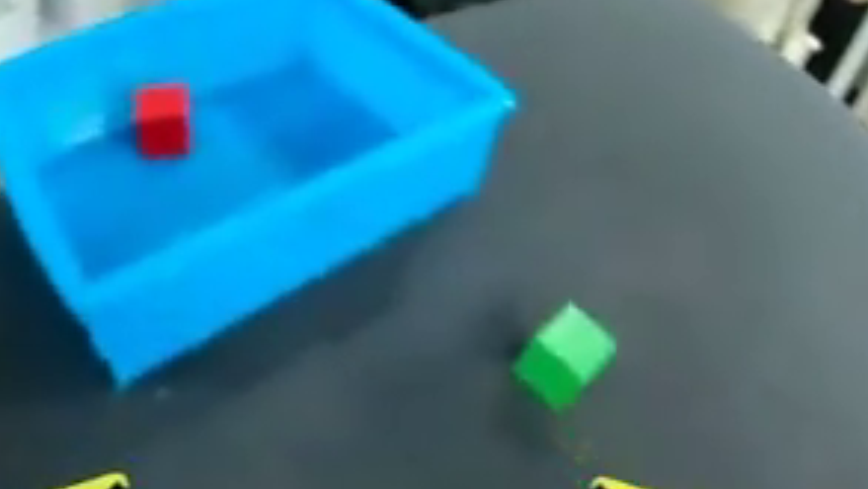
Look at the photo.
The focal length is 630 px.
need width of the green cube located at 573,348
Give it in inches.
1.6 in.
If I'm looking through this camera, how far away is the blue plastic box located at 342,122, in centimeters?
37.4 cm.
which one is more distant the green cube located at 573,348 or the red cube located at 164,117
The red cube.
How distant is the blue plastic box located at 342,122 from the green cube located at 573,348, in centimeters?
19.6 cm.
